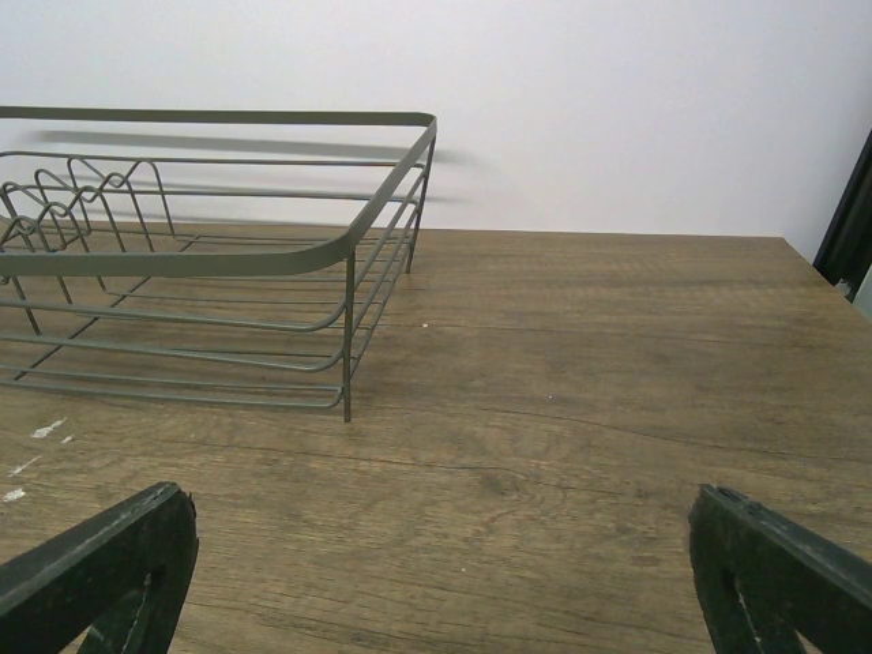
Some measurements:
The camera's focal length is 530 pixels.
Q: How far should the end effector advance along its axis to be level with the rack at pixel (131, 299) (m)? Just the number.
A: 0.301
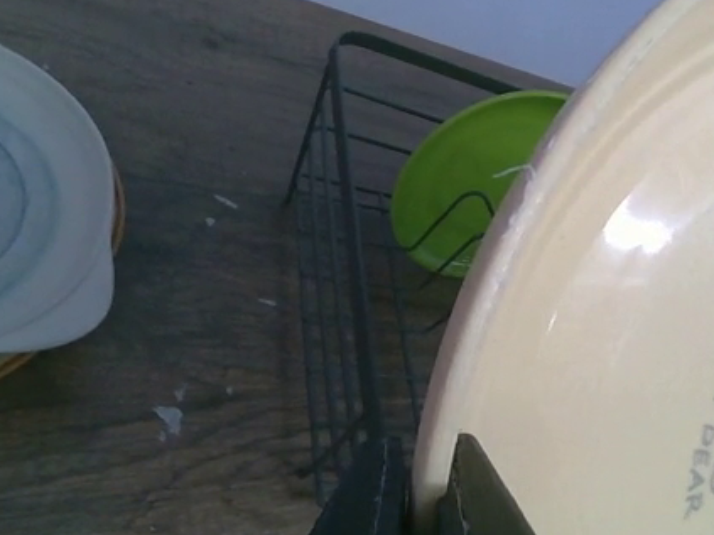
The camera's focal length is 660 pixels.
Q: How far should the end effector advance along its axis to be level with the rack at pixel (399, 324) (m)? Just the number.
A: 0.280
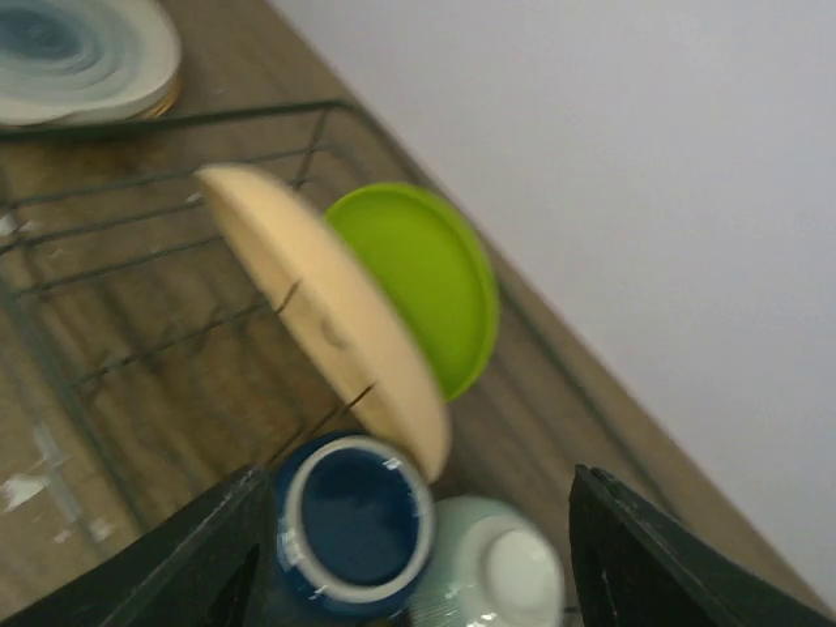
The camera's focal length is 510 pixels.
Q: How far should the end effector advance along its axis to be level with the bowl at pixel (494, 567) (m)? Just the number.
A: 0.118
